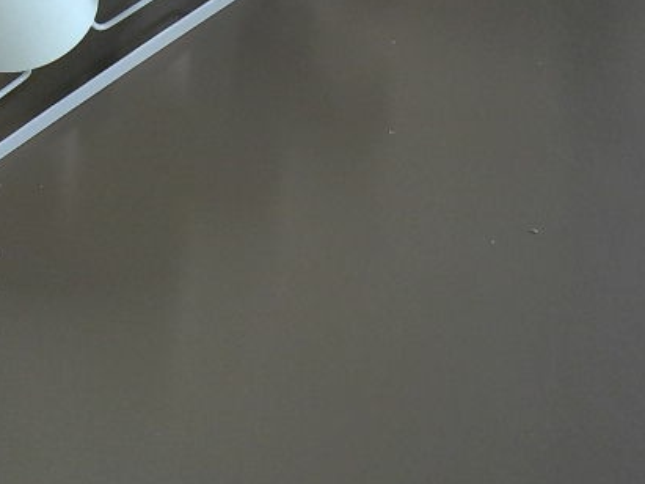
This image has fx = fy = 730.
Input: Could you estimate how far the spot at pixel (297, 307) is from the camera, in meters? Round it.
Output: about 0.39 meters
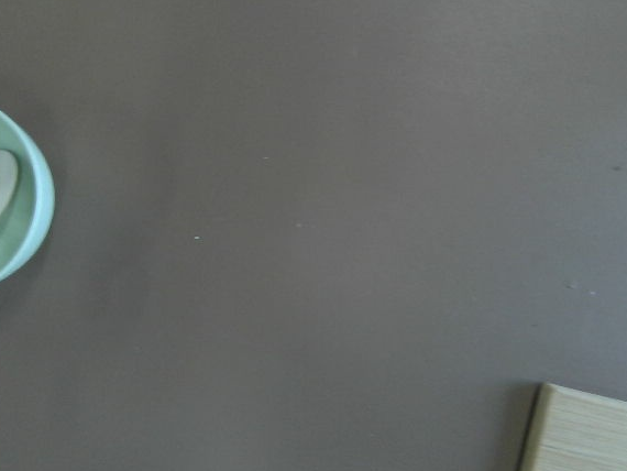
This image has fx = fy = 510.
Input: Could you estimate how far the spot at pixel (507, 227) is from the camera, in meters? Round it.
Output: about 0.38 meters
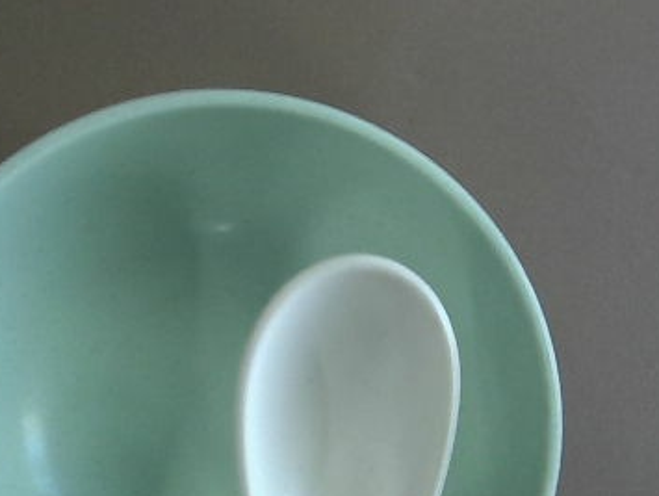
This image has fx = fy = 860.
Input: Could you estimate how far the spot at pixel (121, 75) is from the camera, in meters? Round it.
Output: about 0.21 meters
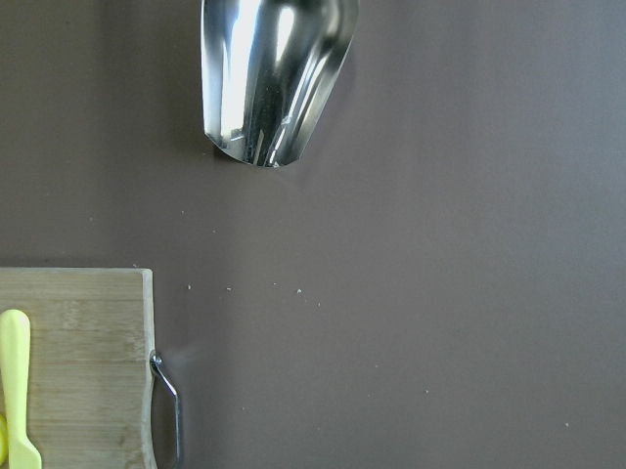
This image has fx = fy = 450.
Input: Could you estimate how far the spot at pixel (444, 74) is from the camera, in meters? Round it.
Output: about 0.32 meters
